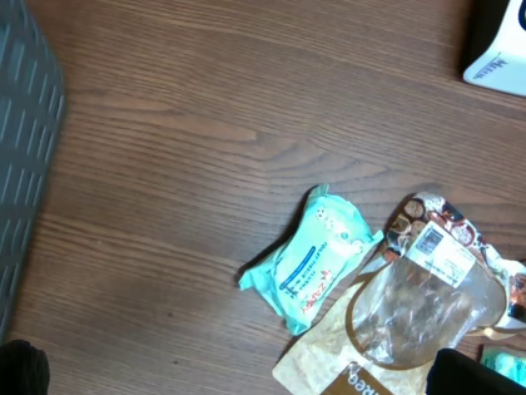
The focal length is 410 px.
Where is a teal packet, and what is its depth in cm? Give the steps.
Position in the image: (301, 271)
Edge pixels: (272, 305), (354, 206)
Size in the image = √((354 − 272)² + (305 − 206)²) = 129 px
Physical size ≈ 11.6 cm
Distance = focal length × physical size ÷ size in the image = 410 × 11.6 ÷ 129 = 36.9 cm
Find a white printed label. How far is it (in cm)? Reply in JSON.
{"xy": [437, 252], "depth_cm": 35.2}
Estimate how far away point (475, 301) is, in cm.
33.8
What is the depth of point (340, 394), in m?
0.36
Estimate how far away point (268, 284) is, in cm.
36.3
